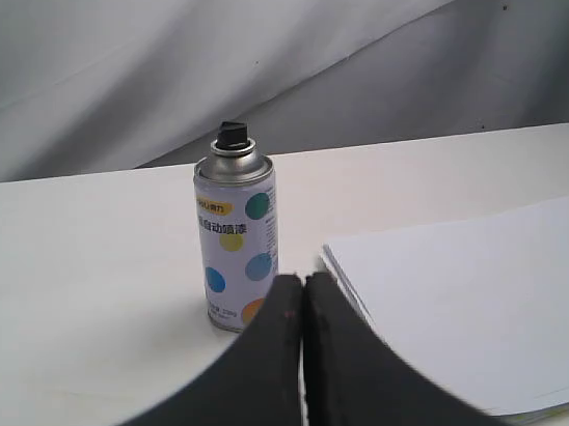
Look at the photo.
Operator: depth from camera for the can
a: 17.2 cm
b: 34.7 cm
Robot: b: 34.7 cm
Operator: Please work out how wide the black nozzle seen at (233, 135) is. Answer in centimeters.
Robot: 2.0 cm.
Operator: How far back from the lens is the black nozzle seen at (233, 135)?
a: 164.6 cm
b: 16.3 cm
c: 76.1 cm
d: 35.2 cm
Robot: d: 35.2 cm
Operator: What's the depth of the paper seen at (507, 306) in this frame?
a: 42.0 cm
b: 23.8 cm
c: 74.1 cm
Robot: a: 42.0 cm
